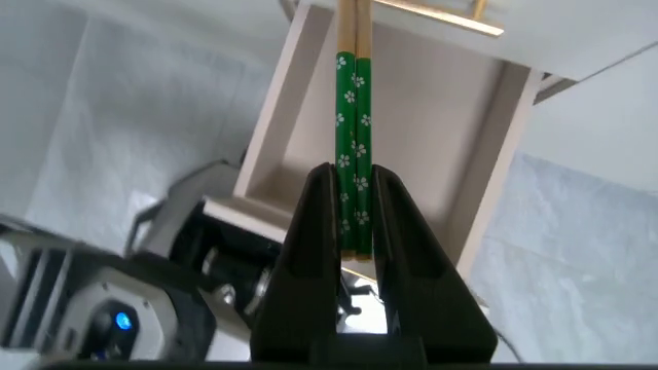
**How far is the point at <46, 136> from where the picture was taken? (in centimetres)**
110.5cm, roughly.

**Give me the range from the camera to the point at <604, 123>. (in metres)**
Roughly 0.487m from the viewpoint.

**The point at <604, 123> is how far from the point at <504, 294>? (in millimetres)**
580mm or so.

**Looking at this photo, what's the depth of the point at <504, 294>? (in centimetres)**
Its depth is about 91.1cm.

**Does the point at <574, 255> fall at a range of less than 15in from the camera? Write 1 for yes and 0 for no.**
0

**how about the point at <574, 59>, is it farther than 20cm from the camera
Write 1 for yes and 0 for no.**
1

